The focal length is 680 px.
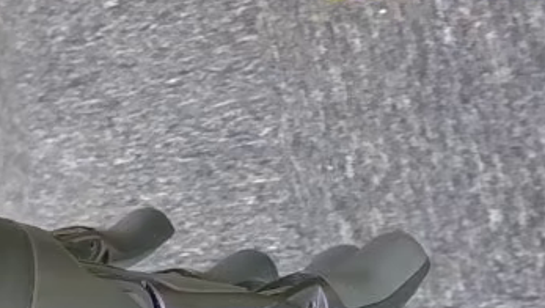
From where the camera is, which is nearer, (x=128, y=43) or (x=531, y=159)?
(x=531, y=159)

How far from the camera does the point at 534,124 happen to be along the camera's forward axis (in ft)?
2.065

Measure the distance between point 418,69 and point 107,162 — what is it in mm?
520

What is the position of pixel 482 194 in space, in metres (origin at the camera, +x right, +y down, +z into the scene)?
(0.202, 0.037, 0.669)

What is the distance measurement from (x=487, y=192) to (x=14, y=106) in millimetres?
828

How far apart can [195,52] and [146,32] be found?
0.098 m

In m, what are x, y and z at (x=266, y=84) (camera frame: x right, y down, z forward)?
(-0.008, -0.085, 0.814)

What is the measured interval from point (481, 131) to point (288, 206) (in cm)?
25.3

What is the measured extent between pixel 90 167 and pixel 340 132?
456 mm

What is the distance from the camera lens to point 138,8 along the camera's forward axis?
3.065 feet

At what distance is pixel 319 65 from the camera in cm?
76.5

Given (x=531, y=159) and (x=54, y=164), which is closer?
(x=531, y=159)

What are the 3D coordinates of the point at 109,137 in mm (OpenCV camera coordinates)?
(-246, -25, 1007)

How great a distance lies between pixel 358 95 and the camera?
0.739 metres

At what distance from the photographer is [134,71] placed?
0.955 m

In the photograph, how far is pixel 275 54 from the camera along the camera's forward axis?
2.631ft

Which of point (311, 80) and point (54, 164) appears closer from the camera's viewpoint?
point (311, 80)

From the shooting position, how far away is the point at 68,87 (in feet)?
3.468

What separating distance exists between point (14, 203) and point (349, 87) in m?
0.716

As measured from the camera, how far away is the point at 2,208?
47.79 inches

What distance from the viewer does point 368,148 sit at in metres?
0.740
